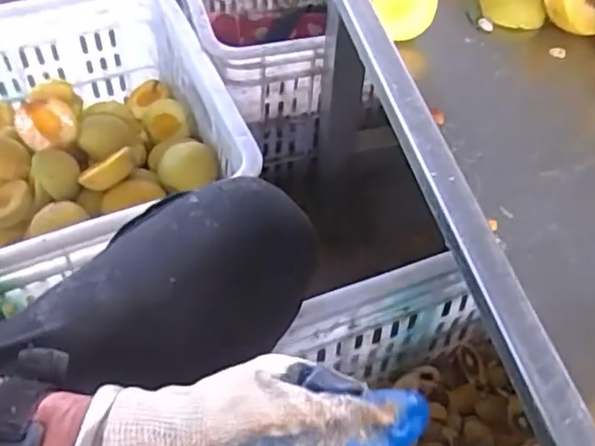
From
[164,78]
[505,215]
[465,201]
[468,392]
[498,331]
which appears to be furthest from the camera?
[164,78]

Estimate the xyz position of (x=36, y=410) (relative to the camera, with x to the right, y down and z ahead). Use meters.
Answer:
(-0.100, 0.071, 0.265)

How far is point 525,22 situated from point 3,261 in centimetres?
47.7

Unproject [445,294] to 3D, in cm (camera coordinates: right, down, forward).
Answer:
(13.1, 6.3, 57.3)

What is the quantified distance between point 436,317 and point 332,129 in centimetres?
32.6

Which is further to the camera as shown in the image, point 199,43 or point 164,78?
point 164,78

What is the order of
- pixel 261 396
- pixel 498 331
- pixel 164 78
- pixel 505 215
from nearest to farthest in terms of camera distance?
pixel 261 396, pixel 498 331, pixel 505 215, pixel 164 78

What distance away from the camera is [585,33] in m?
0.52

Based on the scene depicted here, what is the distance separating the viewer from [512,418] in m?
0.65

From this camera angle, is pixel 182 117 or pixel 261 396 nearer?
pixel 261 396

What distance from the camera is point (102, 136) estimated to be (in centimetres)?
77.6

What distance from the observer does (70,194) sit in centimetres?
71.1

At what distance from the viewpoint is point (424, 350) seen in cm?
66.5

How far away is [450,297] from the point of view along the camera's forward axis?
23.04 inches

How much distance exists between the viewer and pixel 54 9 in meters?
0.78

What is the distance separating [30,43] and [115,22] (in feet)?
0.34

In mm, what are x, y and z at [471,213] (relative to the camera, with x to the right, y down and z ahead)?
(96, -5, 355)

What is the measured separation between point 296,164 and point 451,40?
38.0 cm

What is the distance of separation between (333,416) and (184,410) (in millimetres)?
59

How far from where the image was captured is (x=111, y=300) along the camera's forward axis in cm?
40.0

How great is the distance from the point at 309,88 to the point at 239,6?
1.146 ft

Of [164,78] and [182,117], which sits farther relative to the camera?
[164,78]

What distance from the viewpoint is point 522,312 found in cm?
32.0
